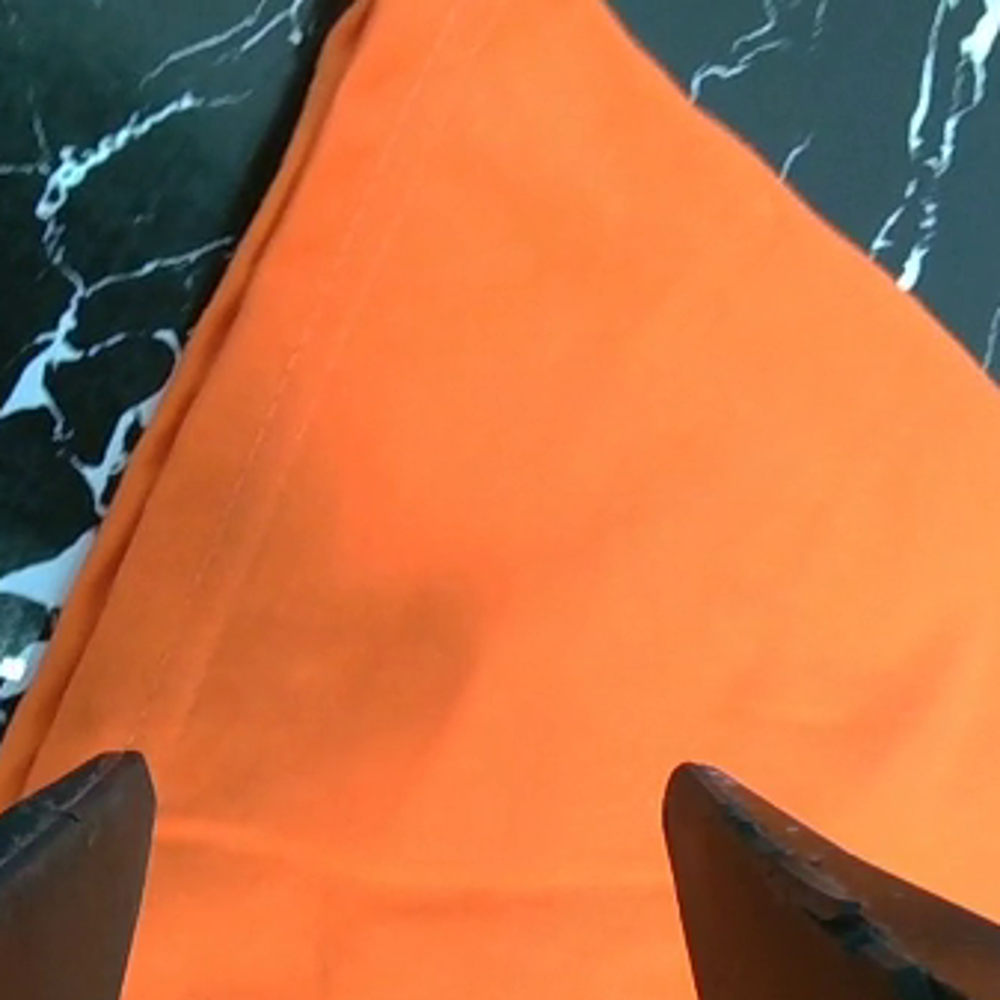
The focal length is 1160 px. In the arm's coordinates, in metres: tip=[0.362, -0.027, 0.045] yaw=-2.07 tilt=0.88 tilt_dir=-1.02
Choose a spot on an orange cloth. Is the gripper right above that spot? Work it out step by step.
Orange cloth: at (553, 479)
Going straight down, the gripper lands at: (292, 749)
Offset right in the image ≈ 0.048 m
Offset up in the image ≈ 0.042 m
Image right, in the arm's axes = (cos(yaw), sin(yaw)) = (cos(-2.07), sin(-2.07)) = (-0.479, -0.878)
Image up, in the arm's axes = (-sin(yaw), cos(yaw)) = (0.878, -0.479)
Move = offset right × image right + offset up × image up = 0.048 × (-0.479, -0.878) + 0.042 × (0.878, -0.479) = (0.014, -0.062) m
Target = tip + move = (0.362, -0.027) + (0.014, -0.062) = (0.376, -0.089) m
Distance to move = √(0.014² + (-0.062)²) = 0.064 m
Lined up (within 0.02 m)? 0.064 ≥ 0.02, so no
